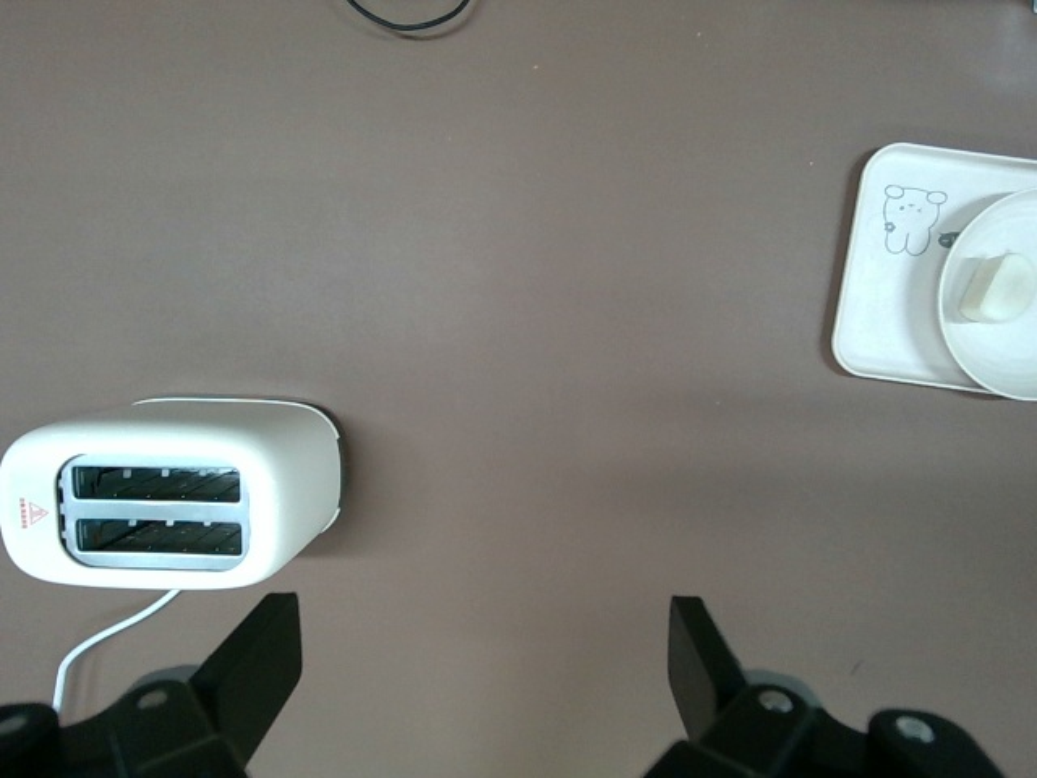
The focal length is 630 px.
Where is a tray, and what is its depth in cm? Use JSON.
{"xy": [882, 310], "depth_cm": 60.6}
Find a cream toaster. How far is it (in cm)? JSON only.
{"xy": [170, 504], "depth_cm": 49.7}
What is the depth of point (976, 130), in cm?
59.1
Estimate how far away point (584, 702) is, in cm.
65.7
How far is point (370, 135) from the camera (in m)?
0.60
